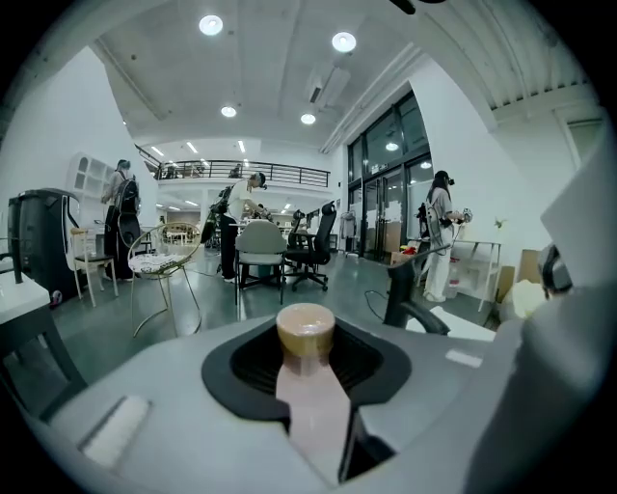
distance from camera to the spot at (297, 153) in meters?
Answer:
5.69
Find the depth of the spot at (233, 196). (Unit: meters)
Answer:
1.64
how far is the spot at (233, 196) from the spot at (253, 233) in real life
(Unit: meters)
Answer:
0.84
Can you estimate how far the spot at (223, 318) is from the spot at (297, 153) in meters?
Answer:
6.52
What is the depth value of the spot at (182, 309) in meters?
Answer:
1.01
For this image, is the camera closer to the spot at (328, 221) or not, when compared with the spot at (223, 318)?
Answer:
no
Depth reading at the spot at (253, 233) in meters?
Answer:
1.14
